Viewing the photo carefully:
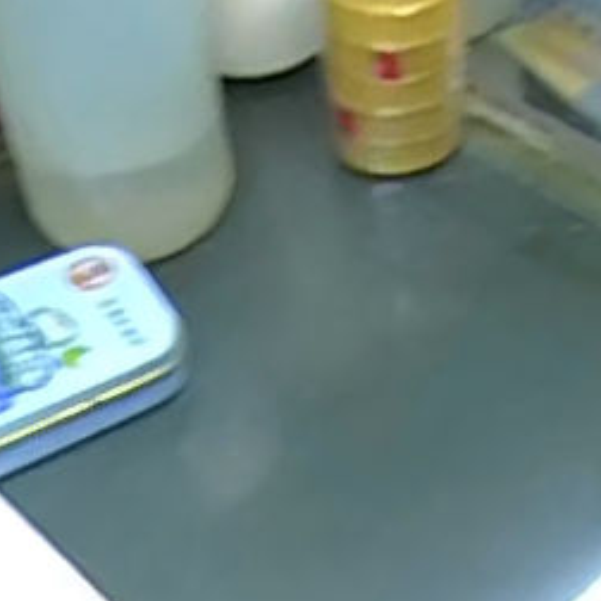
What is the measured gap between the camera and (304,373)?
1.755 feet

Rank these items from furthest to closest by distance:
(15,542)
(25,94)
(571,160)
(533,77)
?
(533,77), (571,160), (25,94), (15,542)

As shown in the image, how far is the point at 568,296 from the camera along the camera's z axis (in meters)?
0.470

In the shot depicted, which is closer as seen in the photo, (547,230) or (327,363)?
(547,230)

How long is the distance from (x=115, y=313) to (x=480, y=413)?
0.153 m

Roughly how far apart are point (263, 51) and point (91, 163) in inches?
4.07

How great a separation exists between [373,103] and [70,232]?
116 mm

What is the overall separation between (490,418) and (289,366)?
0.278 ft

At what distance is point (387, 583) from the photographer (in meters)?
0.535

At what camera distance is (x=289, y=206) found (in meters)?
0.542

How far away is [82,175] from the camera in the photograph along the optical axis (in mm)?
458

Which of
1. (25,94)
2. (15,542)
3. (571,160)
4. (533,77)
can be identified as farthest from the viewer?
(533,77)

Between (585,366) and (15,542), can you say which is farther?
(585,366)

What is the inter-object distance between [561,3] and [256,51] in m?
0.136

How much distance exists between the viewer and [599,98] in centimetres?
52.8

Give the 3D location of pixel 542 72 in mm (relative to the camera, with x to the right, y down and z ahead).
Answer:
(98, -92, 553)

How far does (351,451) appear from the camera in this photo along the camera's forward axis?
1.739 ft

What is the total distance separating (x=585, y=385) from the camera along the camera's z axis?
480 mm

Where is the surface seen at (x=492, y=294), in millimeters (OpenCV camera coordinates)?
(70, -2, 487)

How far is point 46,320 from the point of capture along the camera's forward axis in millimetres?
429

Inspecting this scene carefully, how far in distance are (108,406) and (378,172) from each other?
0.150 meters

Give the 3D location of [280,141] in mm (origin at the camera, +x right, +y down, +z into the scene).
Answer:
(-8, -63, 548)

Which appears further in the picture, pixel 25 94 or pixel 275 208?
pixel 275 208
